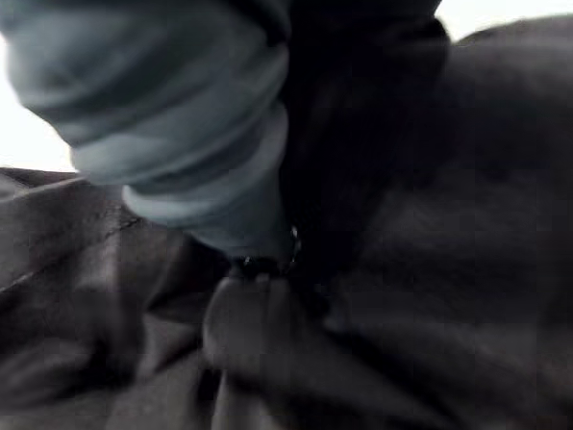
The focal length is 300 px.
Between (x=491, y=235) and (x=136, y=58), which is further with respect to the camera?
(x=491, y=235)

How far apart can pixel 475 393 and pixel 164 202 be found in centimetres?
8.1

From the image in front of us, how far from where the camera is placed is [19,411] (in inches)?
3.20

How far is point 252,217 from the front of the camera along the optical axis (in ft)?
0.229

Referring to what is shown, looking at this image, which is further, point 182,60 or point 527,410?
point 527,410

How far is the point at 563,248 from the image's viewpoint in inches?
2.68

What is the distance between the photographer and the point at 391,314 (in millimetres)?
76

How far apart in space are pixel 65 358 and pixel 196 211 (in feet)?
0.213

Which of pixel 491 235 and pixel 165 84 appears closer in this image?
pixel 165 84

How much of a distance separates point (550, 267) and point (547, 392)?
2.7cm

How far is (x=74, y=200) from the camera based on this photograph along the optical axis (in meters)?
0.082

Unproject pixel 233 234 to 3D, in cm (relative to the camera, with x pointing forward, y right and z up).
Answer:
(7.1, -1.3, -0.5)

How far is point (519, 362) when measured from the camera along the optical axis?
0.216 ft

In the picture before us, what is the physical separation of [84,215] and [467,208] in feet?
0.325

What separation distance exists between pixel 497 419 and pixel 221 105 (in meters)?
0.091

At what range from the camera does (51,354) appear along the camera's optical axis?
0.275 ft

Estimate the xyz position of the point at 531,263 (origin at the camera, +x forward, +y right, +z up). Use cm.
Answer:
(6.8, 5.3, -1.1)

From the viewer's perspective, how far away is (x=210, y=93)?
0.051 m

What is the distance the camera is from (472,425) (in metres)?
0.071

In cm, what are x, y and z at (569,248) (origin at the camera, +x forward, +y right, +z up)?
(6.8, 6.2, -0.7)
